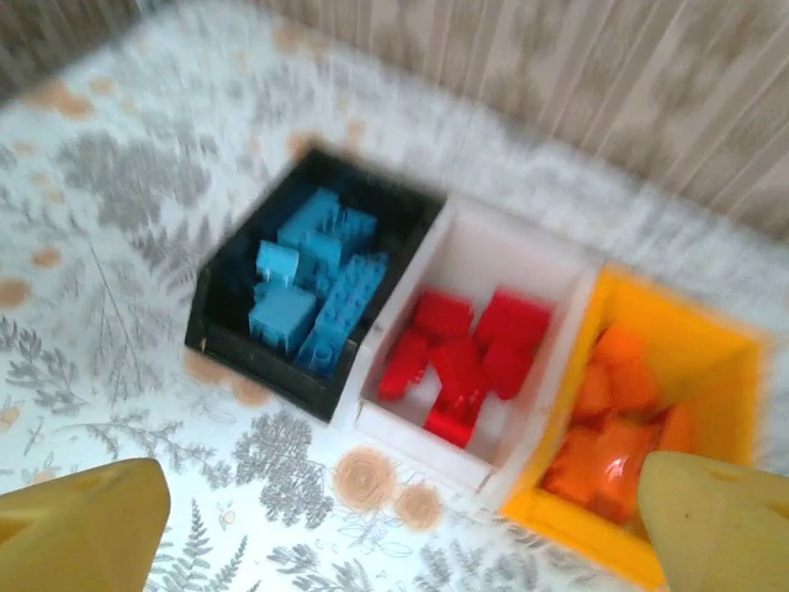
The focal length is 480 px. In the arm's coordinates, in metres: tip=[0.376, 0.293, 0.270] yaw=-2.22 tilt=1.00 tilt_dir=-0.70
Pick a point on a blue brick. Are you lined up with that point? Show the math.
Blue brick: at (280, 320)
Spot straight below the gripper: (371, 560)
Gap right in the picture ≈ -0.068 m
Gap up in the picture ≈ 0.146 m
Picture right, in the arm's axes = (cos(yaw), sin(yaw)) = (cos(-2.22), sin(-2.22)) = (-0.605, -0.797)
Picture up, in the arm's axes = (-sin(yaw), cos(yaw)) = (0.797, -0.605)
Move = gap right × picture right + gap up × picture up = -0.068 × (-0.605, -0.797) + 0.146 × (0.797, -0.605) = (0.158, -0.034) m
Goal = tip + move = (0.376, 0.293) + (0.158, -0.034) = (0.534, 0.259) m
Length of the move = √(0.158² + (-0.034)²) = 0.162 m
Lined up (within 0.02 m)? 0.162 ≥ 0.02, so no
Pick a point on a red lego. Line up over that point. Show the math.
Red lego: at (441, 317)
Spot straight below the gripper: (371, 560)
Gap right in the picture ≈ 0.049 m
Gap up in the picture ≈ 0.157 m
Picture right, in the arm's axes = (cos(yaw), sin(yaw)) = (cos(-2.22), sin(-2.22)) = (-0.605, -0.797)
Picture up, in the arm's axes = (-sin(yaw), cos(yaw)) = (0.797, -0.605)
Move = gap right × picture right + gap up × picture up = 0.049 × (-0.605, -0.797) + 0.157 × (0.797, -0.605) = (0.095, -0.134) m
Goal = tip + move = (0.376, 0.293) + (0.095, -0.134) = (0.471, 0.159) m
Length of the move = √(0.095² + (-0.134)²) = 0.164 m
Lined up before the move (within 0.02 m)? 0.164 ≥ 0.02, so no
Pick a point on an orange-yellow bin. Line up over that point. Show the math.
Orange-yellow bin: at (705, 358)
Spot straight below the gripper: (371, 560)
Gap right in the picture ≈ 0.242 m
Gap up in the picture ≈ 0.125 m
Picture right, in the arm's axes = (cos(yaw), sin(yaw)) = (cos(-2.22), sin(-2.22)) = (-0.605, -0.797)
Picture up, in the arm's axes = (-sin(yaw), cos(yaw)) = (0.797, -0.605)
Move = gap right × picture right + gap up × picture up = 0.242 × (-0.605, -0.797) + 0.125 × (0.797, -0.605) = (-0.047, -0.268) m
Goal = tip + move = (0.376, 0.293) + (-0.047, -0.268) = (0.329, 0.025) m
Length of the move = √((-0.047)² + (-0.268)²) = 0.272 m
Lined up before the move (within 0.02 m)? 0.272 ≥ 0.02, so no
